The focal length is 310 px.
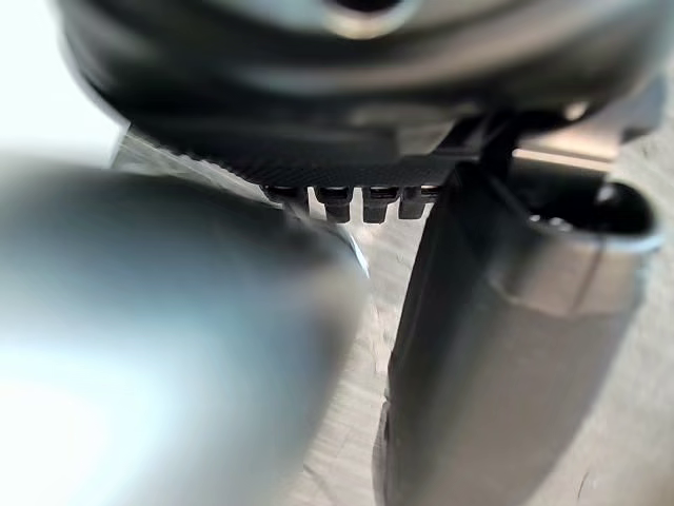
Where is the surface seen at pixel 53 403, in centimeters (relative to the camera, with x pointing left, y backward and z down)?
(9.4, -9.7, 4.2)

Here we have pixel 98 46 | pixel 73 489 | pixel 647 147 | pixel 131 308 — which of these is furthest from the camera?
pixel 647 147

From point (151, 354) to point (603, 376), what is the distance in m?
0.13

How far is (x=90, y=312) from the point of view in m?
0.11

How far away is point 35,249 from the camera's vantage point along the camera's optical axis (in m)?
0.11

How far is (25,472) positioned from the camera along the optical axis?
8.8 centimetres

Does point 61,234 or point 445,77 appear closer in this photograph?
point 445,77

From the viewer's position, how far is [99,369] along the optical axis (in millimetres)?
106

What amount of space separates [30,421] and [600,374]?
14.5cm

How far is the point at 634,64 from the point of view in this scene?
40 millimetres

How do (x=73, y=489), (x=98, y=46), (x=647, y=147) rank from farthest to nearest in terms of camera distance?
(x=647, y=147) → (x=73, y=489) → (x=98, y=46)

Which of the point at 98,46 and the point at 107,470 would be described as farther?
the point at 107,470

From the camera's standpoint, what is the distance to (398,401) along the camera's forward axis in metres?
0.06

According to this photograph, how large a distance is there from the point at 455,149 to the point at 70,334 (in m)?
0.13

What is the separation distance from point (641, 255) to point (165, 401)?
0.14 meters

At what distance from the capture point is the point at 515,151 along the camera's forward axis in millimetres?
42

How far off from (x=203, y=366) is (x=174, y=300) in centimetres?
3.0

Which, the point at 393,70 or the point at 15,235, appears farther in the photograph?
the point at 15,235

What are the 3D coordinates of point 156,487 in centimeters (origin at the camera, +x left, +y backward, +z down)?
(7.1, -11.3, 7.9)

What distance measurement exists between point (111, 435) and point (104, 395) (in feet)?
0.04

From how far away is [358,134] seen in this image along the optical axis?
0.05 metres

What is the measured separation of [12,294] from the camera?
10.3cm

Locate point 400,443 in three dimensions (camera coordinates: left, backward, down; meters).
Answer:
(-0.010, -0.064, 0.035)
